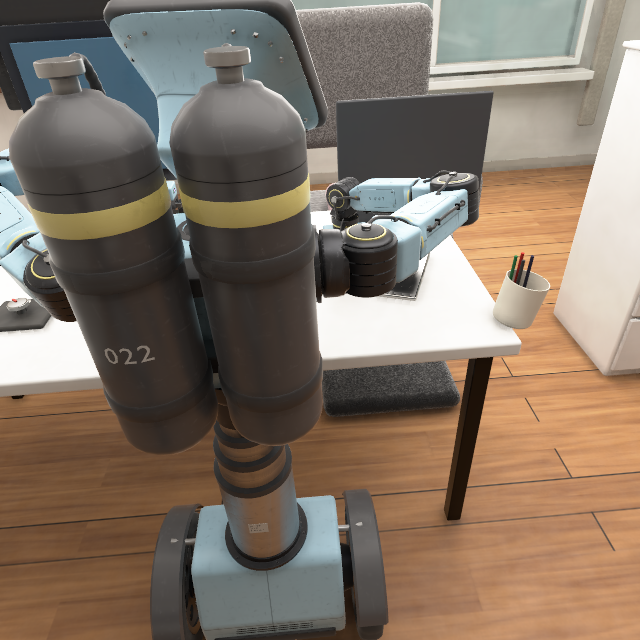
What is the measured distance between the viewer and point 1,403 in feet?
6.92

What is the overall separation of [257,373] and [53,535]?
141.0cm

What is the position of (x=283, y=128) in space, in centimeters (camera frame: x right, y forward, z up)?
(-3.5, 46.5, 18.3)

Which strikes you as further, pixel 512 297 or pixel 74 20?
pixel 74 20

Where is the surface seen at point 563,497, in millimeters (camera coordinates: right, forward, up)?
(806, 1607, -588)

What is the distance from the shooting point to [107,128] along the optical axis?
45.9 cm

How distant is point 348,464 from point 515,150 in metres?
3.49

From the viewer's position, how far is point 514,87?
3.87 m

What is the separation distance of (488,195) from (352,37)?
200.2 centimetres

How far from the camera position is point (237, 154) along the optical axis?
0.45m

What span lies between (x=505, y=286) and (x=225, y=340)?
777 mm

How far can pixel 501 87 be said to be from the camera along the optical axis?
12.680ft

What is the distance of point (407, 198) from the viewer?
105.0 centimetres

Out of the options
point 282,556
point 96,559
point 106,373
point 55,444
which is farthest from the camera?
point 55,444

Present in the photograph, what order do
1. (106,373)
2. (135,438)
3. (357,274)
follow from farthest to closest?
1. (357,274)
2. (135,438)
3. (106,373)

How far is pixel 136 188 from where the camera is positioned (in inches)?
19.26

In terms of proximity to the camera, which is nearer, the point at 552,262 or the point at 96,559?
the point at 96,559

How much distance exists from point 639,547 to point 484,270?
5.520 feet

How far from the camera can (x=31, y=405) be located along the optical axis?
2090 mm

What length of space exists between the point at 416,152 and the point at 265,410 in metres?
0.93

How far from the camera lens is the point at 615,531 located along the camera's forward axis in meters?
1.50

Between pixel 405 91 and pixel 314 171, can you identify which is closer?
pixel 405 91

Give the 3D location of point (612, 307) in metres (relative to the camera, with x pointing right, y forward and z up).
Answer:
(1.182, 1.963, 0.051)
